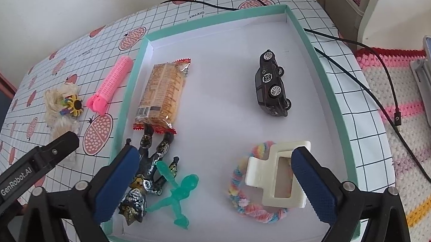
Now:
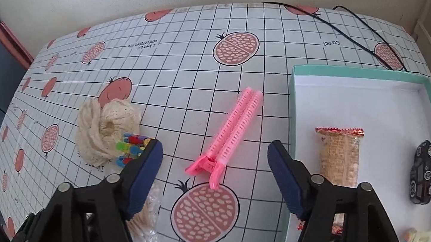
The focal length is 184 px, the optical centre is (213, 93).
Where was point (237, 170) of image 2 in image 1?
[115, 103]
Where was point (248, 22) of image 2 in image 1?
[145, 20]
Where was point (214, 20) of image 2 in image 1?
[126, 25]
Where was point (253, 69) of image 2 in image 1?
[136, 48]
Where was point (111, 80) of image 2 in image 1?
[67, 78]
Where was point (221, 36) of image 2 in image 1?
[126, 34]
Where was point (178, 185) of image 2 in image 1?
[88, 120]
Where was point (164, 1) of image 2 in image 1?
[104, 21]
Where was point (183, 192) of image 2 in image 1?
[90, 123]
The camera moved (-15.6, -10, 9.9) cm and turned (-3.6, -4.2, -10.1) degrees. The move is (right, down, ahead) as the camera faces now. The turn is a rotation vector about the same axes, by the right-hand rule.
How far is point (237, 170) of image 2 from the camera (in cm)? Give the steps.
Match in image 1: (115, 103)
Lens distortion: too large to triangulate
Depth by eye ≈ 16.7 cm
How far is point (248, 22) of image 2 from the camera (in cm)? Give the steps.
Match in image 1: (145, 20)
Lens distortion: too large to triangulate
Depth by eye ≈ 28.3 cm
